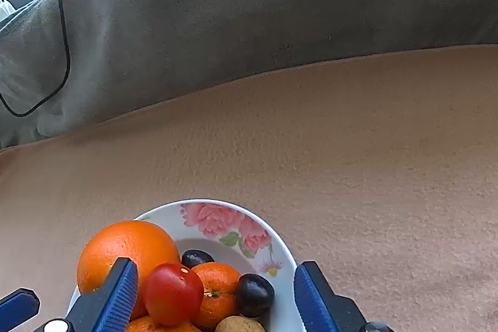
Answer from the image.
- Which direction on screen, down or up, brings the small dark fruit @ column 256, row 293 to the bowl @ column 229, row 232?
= up
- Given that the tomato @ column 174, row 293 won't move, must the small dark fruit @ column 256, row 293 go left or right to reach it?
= left
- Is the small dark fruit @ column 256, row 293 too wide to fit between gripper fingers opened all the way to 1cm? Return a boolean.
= True
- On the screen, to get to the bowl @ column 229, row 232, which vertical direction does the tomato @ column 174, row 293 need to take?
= up
